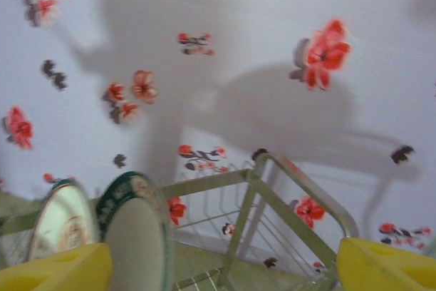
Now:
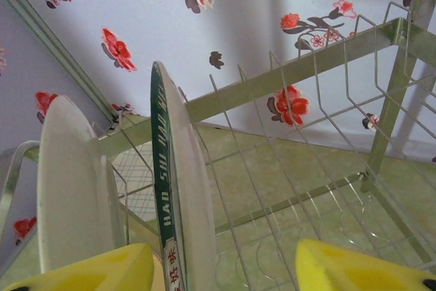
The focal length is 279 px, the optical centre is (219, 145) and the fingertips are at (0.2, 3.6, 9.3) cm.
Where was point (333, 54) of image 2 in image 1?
[215, 181]
